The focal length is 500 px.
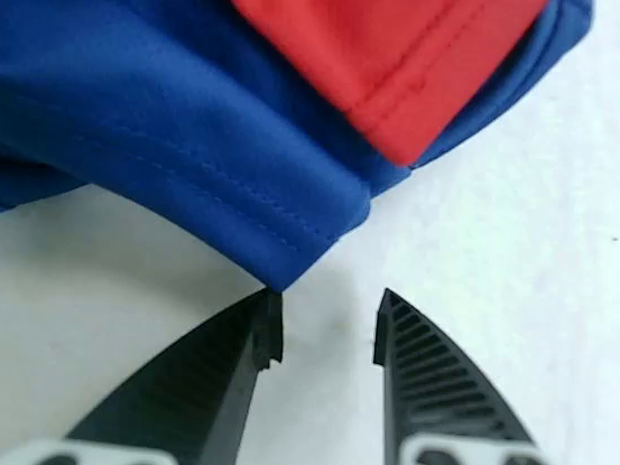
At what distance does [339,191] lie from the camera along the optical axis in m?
0.10

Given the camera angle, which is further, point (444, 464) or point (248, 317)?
point (248, 317)

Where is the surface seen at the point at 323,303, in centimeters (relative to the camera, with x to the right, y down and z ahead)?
(0.4, 1.9, 13.5)

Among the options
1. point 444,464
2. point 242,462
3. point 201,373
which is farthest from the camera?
point 242,462

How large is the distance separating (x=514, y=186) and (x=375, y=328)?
5.5cm

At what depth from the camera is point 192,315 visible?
134mm

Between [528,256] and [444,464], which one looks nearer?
[444,464]

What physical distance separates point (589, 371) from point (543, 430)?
0.79 inches

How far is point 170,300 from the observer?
13.4 centimetres

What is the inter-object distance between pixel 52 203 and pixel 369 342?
92 millimetres

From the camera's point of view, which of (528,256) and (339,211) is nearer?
(339,211)

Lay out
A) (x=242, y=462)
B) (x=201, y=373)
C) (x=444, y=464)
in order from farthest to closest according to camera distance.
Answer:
(x=242, y=462) > (x=201, y=373) > (x=444, y=464)

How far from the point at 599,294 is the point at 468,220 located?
0.04m

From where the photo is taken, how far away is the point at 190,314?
134 millimetres

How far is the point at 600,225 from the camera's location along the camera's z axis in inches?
5.47

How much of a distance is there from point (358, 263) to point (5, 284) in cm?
9.3

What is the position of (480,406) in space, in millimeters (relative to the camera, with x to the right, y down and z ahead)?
(30, 30, 89)

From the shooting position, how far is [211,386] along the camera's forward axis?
0.10m

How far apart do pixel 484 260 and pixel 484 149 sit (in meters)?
0.03

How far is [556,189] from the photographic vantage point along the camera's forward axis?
0.458 feet

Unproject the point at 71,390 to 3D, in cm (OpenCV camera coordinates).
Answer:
(-6.2, 4.1, 13.1)

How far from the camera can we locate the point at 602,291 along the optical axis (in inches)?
5.41

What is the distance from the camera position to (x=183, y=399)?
0.298 feet
